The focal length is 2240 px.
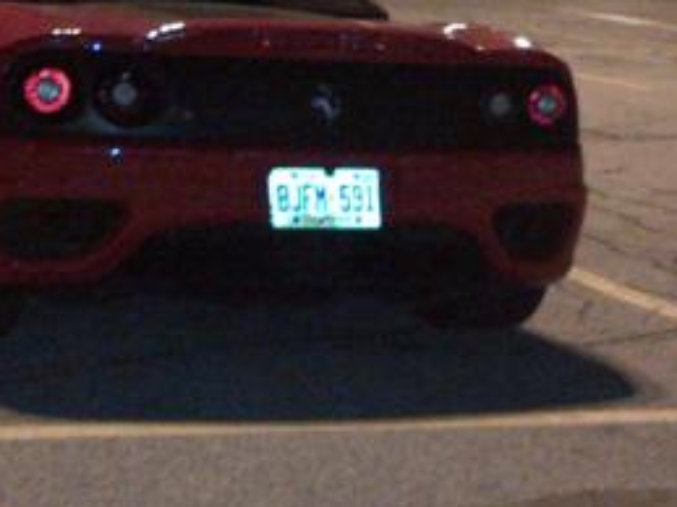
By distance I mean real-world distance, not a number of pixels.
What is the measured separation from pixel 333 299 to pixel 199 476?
68.7 inches

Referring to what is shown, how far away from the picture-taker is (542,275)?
726cm

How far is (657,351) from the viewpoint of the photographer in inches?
301

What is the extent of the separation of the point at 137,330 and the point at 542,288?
141 centimetres

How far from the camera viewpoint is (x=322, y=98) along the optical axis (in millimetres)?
6814

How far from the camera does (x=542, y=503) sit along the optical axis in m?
5.73

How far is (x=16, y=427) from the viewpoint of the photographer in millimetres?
6353

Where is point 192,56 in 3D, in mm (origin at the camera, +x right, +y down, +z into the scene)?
(-436, -588, 6666)

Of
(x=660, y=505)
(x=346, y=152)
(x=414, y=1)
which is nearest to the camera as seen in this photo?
(x=660, y=505)

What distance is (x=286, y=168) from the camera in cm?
668

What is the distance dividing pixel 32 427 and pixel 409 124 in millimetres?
1512

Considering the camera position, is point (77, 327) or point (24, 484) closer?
point (24, 484)

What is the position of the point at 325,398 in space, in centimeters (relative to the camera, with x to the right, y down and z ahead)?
(-4, 44, 682)

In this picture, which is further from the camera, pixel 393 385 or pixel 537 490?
pixel 393 385

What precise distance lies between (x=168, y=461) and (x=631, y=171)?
6704 mm

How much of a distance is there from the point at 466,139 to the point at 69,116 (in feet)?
4.13

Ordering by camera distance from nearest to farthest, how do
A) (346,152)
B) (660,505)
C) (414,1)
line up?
(660,505) → (346,152) → (414,1)

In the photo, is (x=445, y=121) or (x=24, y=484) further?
(x=445, y=121)

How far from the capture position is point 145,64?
21.7 ft

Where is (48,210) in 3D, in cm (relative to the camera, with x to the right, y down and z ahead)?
(-85, -13, 659)

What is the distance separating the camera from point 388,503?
5.68m

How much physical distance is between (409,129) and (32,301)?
182cm

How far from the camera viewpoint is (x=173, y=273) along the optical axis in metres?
6.69
